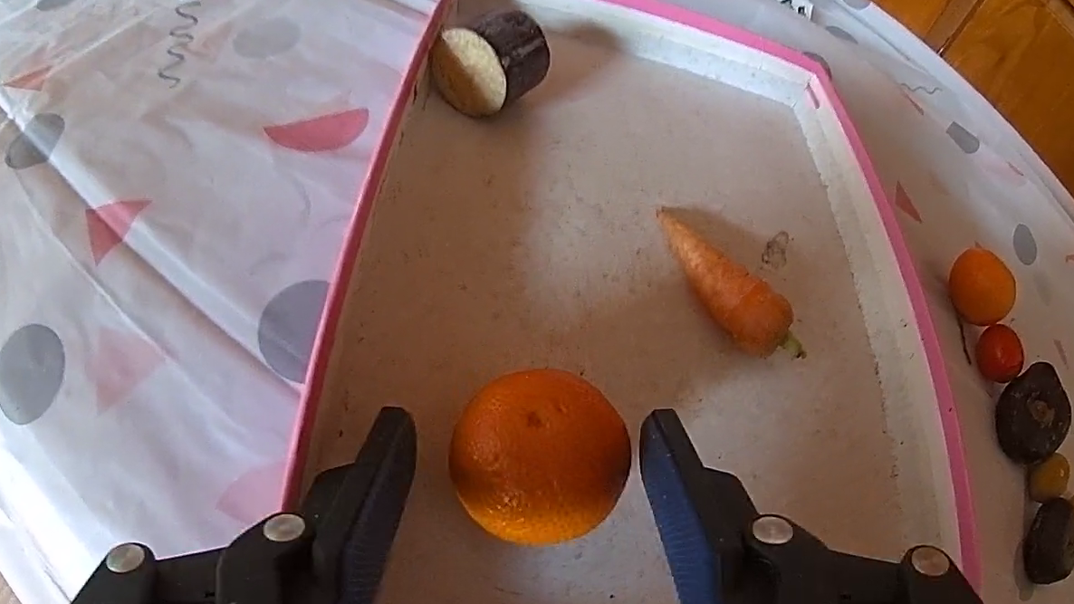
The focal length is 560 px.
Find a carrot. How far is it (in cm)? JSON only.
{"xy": [738, 299], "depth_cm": 15.8}
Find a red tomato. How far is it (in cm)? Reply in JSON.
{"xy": [1000, 348], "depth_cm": 19.7}
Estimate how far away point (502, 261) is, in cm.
16.7
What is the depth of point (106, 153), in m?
0.157
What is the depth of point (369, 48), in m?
0.217
